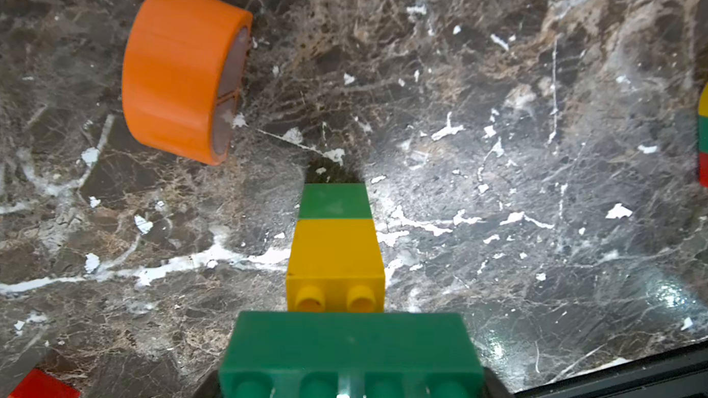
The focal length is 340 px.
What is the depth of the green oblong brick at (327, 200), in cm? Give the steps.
Physical size: about 3.0 cm
Edge pixels: (300, 201), (367, 200)
Size in the image = sqrt((367 - 300)^2 + (201 - 200)^2) = 67 px
Depth = focal length * physical size / size in the image = 340 * 3.0 / 67 = 15.2 cm
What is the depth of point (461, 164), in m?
0.176
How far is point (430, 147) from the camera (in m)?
0.172
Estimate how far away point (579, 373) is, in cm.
23.4
